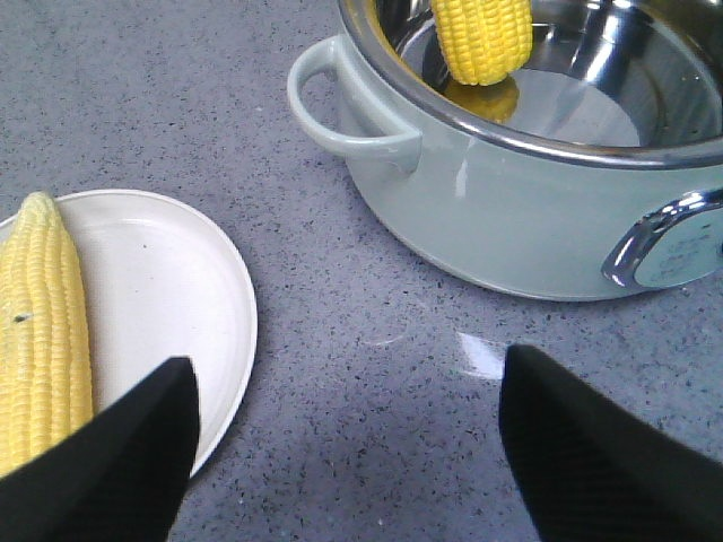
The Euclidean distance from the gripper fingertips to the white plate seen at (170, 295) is 0.234 metres.
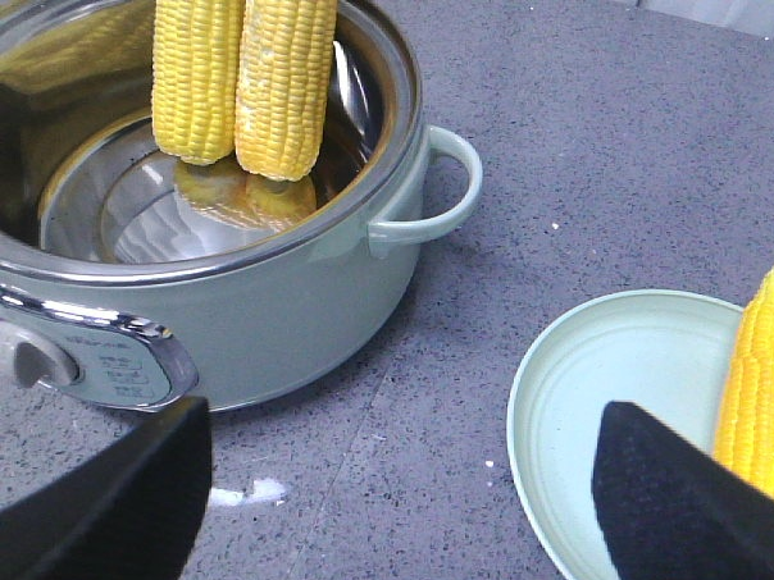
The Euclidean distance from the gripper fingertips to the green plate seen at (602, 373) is 0.269 metres.
